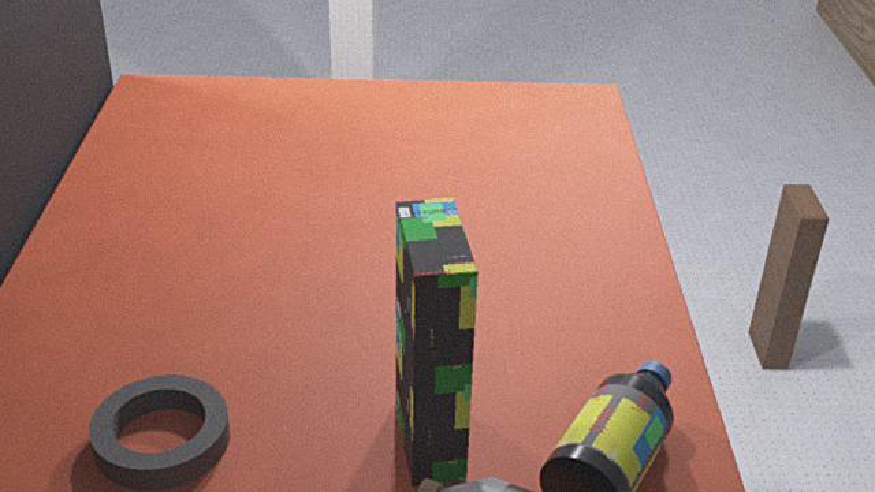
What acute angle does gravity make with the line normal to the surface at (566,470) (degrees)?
approx. 90°
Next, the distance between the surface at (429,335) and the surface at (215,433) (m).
approx. 0.219 metres
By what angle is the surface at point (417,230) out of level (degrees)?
approx. 0°
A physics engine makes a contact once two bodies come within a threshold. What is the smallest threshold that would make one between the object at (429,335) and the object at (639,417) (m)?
approx. 0.060 metres
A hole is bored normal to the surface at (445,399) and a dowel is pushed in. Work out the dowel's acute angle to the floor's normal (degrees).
approx. 90°
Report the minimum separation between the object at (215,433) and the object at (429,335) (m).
approx. 0.143 metres
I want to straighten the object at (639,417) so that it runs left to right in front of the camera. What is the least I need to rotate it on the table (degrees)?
approx. 59°
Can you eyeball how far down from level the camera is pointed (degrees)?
approx. 34°
